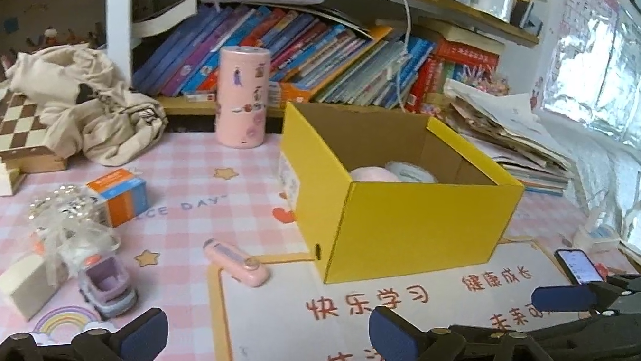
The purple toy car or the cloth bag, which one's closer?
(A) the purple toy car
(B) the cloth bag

(A) the purple toy car

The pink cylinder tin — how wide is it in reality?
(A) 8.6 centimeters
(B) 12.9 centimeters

(A) 8.6 centimeters

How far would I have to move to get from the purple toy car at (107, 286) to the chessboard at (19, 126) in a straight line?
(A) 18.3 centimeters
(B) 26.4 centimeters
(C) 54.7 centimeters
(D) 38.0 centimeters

(D) 38.0 centimeters

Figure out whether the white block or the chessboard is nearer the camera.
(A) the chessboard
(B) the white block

(B) the white block

